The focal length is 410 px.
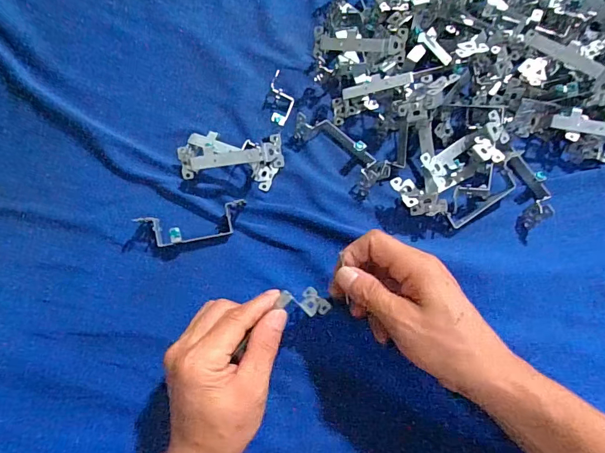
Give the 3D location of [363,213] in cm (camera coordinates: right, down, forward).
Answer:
(6.0, -1.3, 40.0)

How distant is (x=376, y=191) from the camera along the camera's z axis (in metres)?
0.408

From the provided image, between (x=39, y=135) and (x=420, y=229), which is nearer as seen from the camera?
(x=420, y=229)

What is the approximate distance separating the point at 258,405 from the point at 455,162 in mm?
285

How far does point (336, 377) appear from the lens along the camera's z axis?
0.368 meters

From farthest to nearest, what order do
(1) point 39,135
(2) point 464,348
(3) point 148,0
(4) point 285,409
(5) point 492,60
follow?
1. (3) point 148,0
2. (1) point 39,135
3. (5) point 492,60
4. (4) point 285,409
5. (2) point 464,348

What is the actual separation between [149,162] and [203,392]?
0.844ft

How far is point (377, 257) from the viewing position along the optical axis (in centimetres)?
30.3

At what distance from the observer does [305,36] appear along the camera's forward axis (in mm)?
473

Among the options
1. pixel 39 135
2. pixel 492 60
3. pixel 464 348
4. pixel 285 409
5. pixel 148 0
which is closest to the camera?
pixel 464 348

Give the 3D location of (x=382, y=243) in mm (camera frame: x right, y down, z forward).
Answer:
(59, 13, 302)

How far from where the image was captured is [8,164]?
17.14 inches

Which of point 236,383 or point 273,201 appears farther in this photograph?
point 273,201

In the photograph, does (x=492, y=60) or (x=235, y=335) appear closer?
(x=235, y=335)

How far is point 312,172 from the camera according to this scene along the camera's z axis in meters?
0.421

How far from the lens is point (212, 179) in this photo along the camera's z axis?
1.386 ft

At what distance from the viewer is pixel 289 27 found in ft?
1.576

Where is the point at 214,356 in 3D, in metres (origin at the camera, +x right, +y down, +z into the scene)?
(-0.060, 0.090, 0.281)

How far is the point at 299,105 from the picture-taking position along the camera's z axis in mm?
448

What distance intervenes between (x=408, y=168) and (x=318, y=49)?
17.5 centimetres

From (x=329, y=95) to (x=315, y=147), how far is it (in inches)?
2.61

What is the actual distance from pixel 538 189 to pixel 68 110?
0.503 m

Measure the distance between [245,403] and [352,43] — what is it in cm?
35.9
